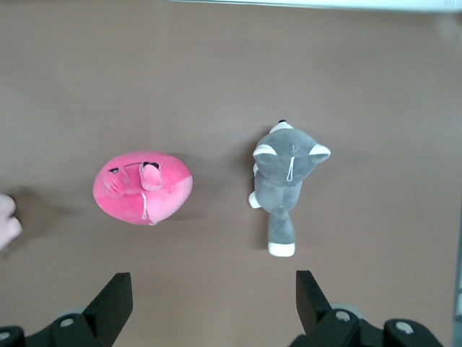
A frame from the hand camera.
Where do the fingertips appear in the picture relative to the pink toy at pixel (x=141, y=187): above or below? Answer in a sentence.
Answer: The fingertips appear below the pink toy at pixel (x=141, y=187) in the picture.
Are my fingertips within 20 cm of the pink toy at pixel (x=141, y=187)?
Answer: no
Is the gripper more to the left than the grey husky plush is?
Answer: yes
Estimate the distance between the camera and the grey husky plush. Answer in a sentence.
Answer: Looking through the camera, the grey husky plush is about 49.4 cm away.
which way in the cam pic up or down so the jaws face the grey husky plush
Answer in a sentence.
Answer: In the camera picture, the jaws need to travel toward the grey husky plush by going up.
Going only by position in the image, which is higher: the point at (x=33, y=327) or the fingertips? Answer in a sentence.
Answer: In the image, the fingertips appear higher than the point at (x=33, y=327).
